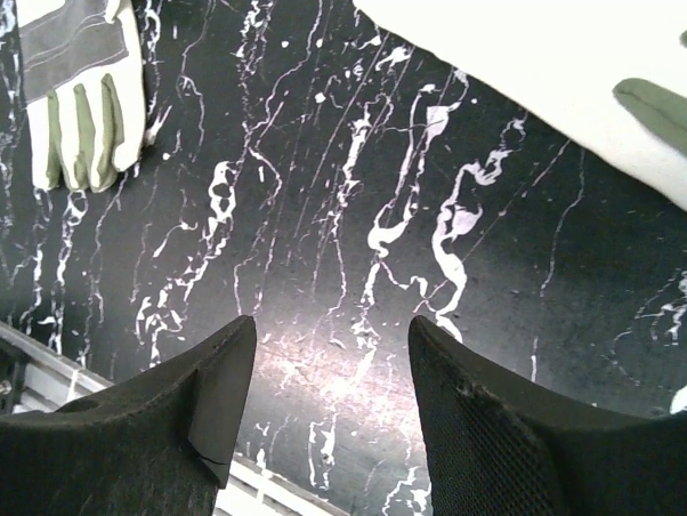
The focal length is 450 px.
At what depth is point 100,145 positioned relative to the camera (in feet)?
1.17

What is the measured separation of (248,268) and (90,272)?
16.5 cm

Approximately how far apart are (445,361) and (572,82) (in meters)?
0.19

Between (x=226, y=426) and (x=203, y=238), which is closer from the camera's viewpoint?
(x=226, y=426)

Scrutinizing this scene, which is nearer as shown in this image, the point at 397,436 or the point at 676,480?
the point at 676,480

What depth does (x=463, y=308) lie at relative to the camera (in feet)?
0.85

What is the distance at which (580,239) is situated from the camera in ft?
0.77

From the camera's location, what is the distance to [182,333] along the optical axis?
13.45 inches

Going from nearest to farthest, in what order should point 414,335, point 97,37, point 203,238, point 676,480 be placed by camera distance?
point 676,480 → point 414,335 → point 203,238 → point 97,37

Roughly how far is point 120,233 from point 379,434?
0.858 feet

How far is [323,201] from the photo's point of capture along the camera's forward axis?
294mm

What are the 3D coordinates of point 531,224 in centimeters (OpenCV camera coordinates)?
(10.2, -1.8, 24.4)

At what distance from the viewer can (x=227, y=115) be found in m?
0.33

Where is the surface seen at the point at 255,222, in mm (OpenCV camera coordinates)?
(-62, -25, 315)

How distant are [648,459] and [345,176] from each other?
258 mm

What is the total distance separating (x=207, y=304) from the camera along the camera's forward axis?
33.2 centimetres

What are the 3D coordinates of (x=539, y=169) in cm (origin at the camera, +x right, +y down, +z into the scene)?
(10.6, -4.8, 24.2)

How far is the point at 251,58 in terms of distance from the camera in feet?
1.04

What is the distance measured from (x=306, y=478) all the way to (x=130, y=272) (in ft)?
0.70

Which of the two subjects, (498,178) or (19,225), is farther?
(19,225)

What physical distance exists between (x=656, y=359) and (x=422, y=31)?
216mm

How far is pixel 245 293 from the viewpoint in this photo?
1.042 ft

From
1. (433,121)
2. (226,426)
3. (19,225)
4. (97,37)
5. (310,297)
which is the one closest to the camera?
(226,426)
